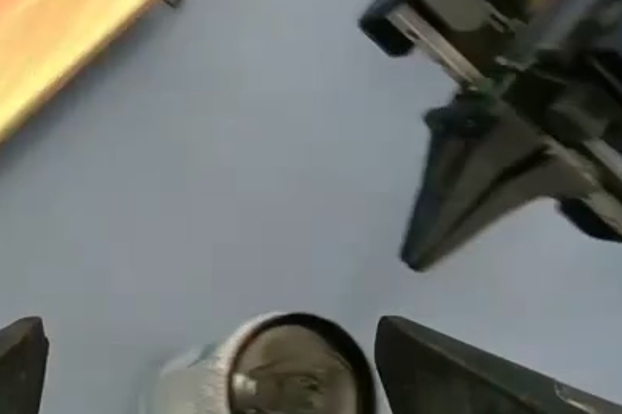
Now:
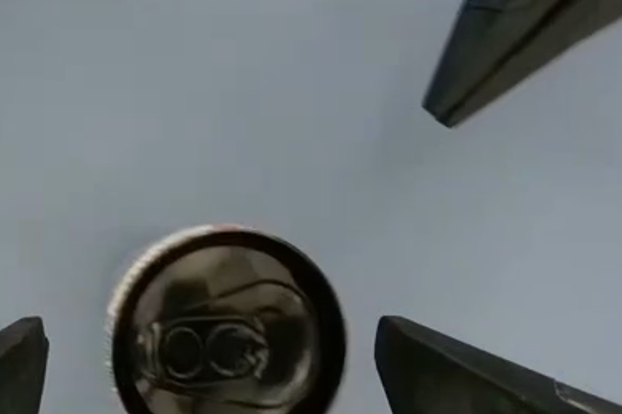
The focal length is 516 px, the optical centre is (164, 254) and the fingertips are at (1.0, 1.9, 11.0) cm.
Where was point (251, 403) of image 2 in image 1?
out of view
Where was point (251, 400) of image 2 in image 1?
out of view
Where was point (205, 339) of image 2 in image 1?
[286, 390]
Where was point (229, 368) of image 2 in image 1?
[301, 408]
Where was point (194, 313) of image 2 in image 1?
[275, 369]
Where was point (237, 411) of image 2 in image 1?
out of view
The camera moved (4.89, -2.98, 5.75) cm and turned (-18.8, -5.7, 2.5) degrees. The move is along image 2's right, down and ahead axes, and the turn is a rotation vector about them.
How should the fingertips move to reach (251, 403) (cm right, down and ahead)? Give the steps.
In image 1: out of view, so can't triangulate
Estimated depth ~ 11.5 cm
Right of the camera = (x - centre x) * depth / focal length = (251 - 164) * 11.5 / 516 = 1.9 cm
Down from the camera = (y - centre y) * depth / focal length = (403 - 254) * 11.5 / 516 = 3.3 cm
Offset = (right, down, depth) - fingertips = (1.9, 3.3, 11.5) - (1.0, 1.9, 11.0) = (0.9, 1.4, 0.5) cm
Would the fingertips close on that exact spot? maybe
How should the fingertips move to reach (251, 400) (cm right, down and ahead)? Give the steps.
In image 1: out of view, so can't triangulate
Estimated depth ~ 11.5 cm
Right of the camera = (x - centre x) * depth / focal length = (251 - 164) * 11.5 / 516 = 1.9 cm
Down from the camera = (y - centre y) * depth / focal length = (400 - 254) * 11.5 / 516 = 3.3 cm
Offset = (right, down, depth) - fingertips = (1.9, 3.3, 11.5) - (1.0, 1.9, 11.0) = (0.9, 1.4, 0.5) cm
Would the fingertips close on that exact spot? maybe
